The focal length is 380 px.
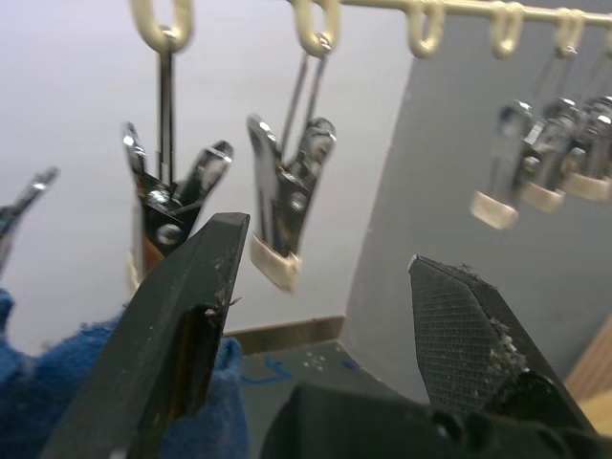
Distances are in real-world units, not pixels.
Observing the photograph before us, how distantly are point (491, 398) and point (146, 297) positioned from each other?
2.56 inches

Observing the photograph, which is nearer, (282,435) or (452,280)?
(282,435)

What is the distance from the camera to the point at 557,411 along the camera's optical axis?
2.42 inches

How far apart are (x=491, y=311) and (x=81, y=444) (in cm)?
7.4

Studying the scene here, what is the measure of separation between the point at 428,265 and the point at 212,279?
2.36 inches

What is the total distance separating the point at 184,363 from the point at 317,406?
2.8 centimetres

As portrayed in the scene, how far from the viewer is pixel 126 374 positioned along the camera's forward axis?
0.186 feet

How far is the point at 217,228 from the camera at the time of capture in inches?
3.46

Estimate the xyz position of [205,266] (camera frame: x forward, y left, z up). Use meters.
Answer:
(0.074, 0.020, -0.007)

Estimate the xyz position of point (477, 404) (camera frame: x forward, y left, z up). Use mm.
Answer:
(70, -32, -33)

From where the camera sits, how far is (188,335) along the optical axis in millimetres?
67

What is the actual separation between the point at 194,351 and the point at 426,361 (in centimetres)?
5.4

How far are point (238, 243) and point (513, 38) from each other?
7.67 inches

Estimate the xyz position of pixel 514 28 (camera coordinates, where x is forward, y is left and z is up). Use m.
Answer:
(0.193, -0.109, 0.104)

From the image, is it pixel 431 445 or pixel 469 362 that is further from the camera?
pixel 469 362

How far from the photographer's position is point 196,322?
0.219 feet

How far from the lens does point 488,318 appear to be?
0.073 meters

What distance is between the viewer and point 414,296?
105mm

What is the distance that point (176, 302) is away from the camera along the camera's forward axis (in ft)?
0.216

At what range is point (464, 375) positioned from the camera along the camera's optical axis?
7.5 cm
